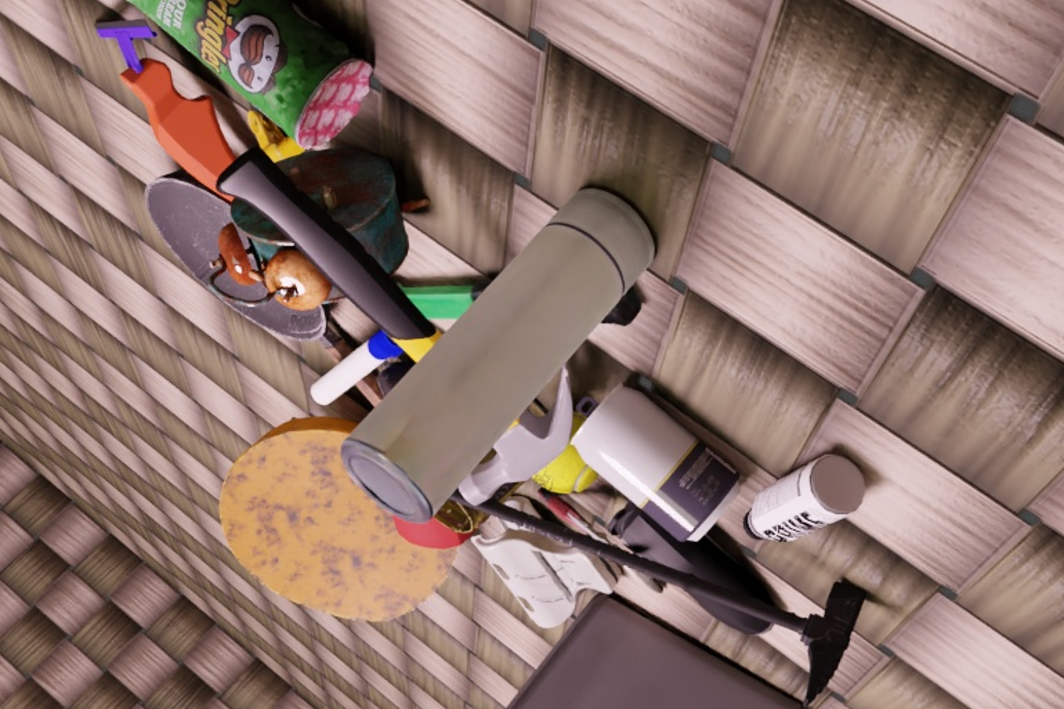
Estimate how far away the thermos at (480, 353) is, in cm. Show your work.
Opposite edges: (635, 212), (371, 496)
Actual size parallel to the image plane ≈ 22.9 cm
Size in pixels = √((635 - 371)² + (496 - 212)²) = 388 px
Focal length ≈ 1270 px
Depth = focal length × actual size / size in pixels = 1270 × 22.9 / 388 = 75.0 cm
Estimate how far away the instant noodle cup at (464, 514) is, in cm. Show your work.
Opposite edges: (547, 411), (445, 527)
Actual size parallel to the image plane ≈ 12.9 cm
Size in pixels = √((547 - 445)² + (527 - 411)²) = 154 px
Depth = focal length × actual size / size in pixels = 1270 × 12.9 / 154 = 106.4 cm
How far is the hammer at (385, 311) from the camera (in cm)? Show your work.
Opposite edges: (229, 165), (523, 413)
Actual size parallel to the image plane ≈ 26.5 cm
Size in pixels = √((523 - 229)² + (413 - 165)²) = 385 px
Depth = focal length × actual size / size in pixels = 1270 × 26.5 / 385 = 87.4 cm
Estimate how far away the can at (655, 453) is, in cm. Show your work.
Opposite edges: (591, 411), (718, 518)
Actual size parallel to the image plane ≈ 11.9 cm
Size in pixels = √((718 - 591)² + (518 - 411)²) = 166 px
Depth = focal length × actual size / size in pixels = 1270 × 11.9 / 166 = 91.0 cm
